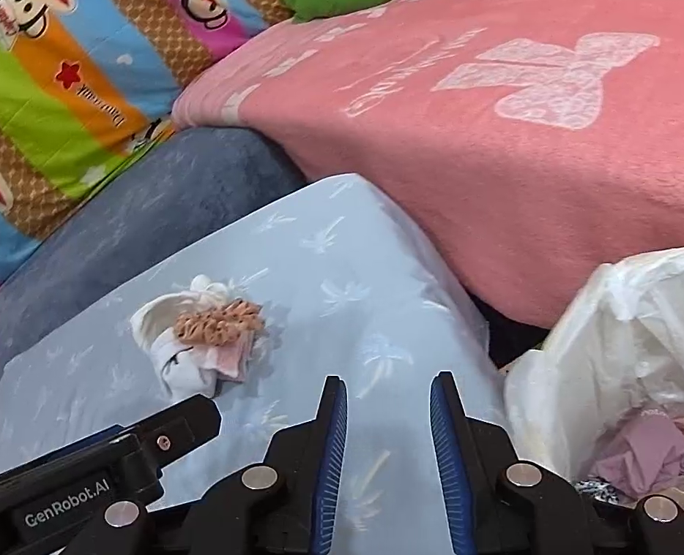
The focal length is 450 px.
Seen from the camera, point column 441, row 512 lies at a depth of 22.2 cm.
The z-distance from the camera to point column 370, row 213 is 45.5 cm.
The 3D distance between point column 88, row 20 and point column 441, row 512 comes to 111.6 cm.
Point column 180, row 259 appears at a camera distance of 54.6 cm.
